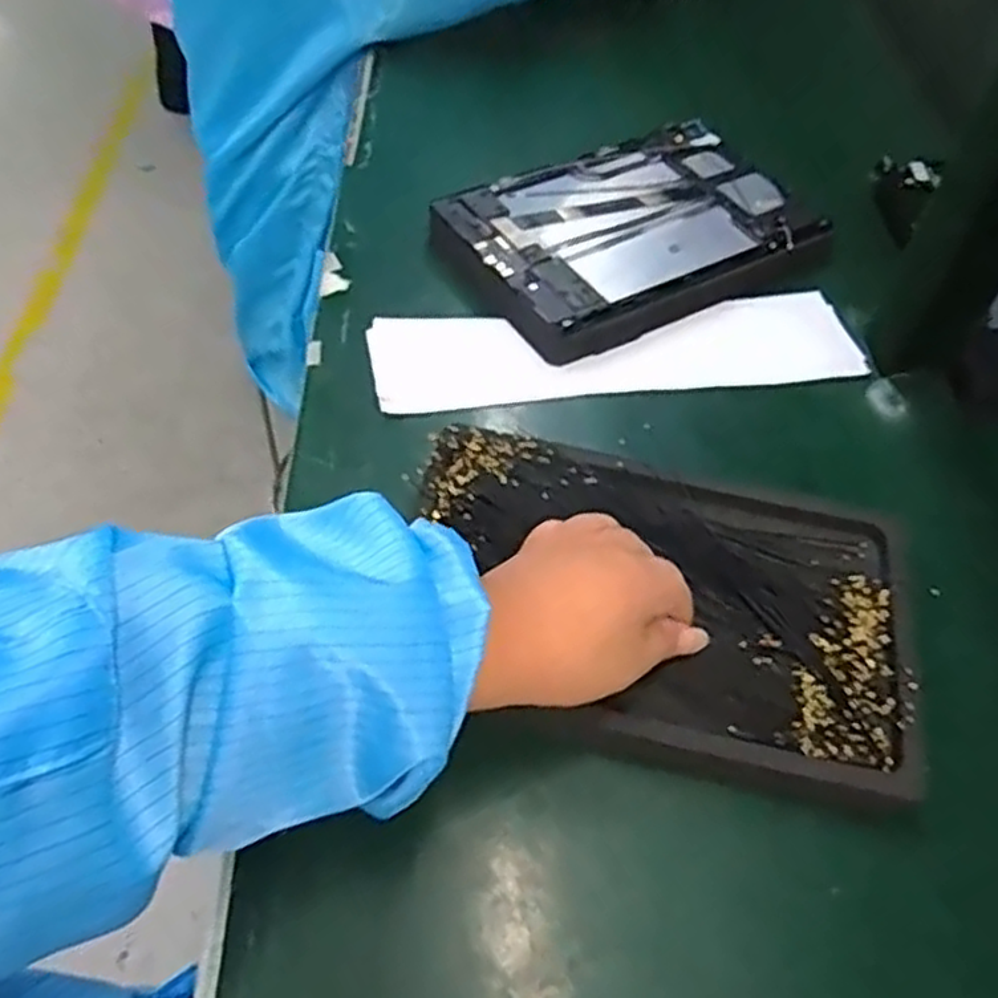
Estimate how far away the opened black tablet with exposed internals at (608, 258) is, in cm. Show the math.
Endpoints: (466, 294), (788, 195)
Actual size ≈ 23.1 cm
Apparent size = sqrt((788 - 466)^2 + (294 - 195)^2) = 337 px
Focal length ≈ 880 px
Depth = focal length * actual size / apparent size = 880 * 23.1 / 337 = 60.3 cm
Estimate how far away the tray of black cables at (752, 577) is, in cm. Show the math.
Endpoints: (424, 514), (909, 627)
Actual size ≈ 24.0 cm
Apparent size = sqrt((909 - 424)^2 + (627 - 514)^2) = 498 px
Depth = focal length * actual size / apparent size = 880 * 24.0 / 498 = 42.4 cm
